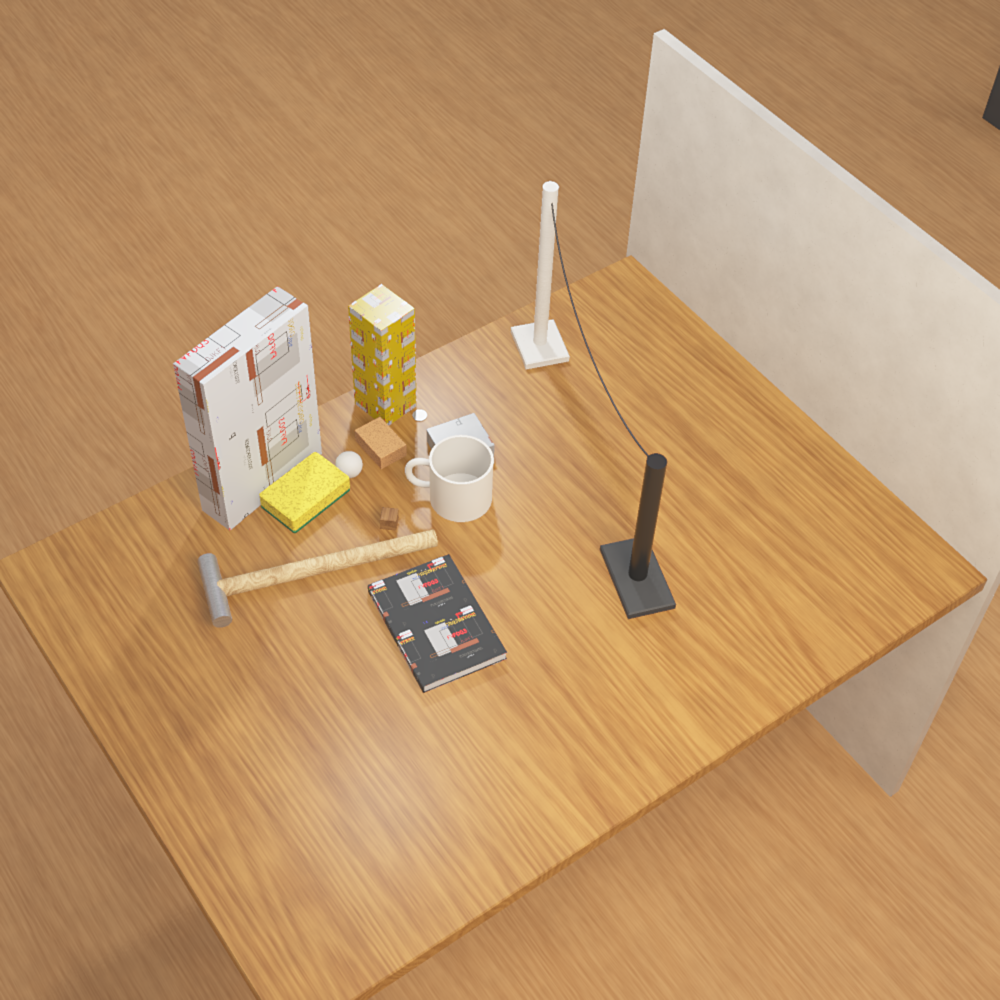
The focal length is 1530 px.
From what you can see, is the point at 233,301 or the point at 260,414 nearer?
the point at 260,414

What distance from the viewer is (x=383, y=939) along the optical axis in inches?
71.75

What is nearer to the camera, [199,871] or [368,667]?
[199,871]

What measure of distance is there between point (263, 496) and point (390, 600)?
0.832 ft

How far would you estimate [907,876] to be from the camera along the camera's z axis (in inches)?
101.84

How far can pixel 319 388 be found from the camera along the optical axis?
10.656 ft

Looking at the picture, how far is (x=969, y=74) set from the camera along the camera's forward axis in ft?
13.165

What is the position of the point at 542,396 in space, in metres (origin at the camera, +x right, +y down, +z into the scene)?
(0.066, -0.161, 2.379)

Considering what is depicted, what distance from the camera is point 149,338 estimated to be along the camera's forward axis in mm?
3326

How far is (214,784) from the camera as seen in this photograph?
1944 mm

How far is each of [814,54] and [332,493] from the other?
7.969 ft

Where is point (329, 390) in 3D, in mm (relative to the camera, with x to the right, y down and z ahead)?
(-362, -233, 3245)

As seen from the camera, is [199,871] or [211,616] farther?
[211,616]

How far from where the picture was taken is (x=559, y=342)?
2433 millimetres

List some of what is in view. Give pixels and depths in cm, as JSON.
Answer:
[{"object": "hammer", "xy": [298, 570], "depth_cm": 212.9}, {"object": "box", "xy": [383, 354], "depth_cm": 220.5}]

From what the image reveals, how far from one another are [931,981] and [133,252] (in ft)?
7.499

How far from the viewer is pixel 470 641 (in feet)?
6.796

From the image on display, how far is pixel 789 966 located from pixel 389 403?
1121 millimetres
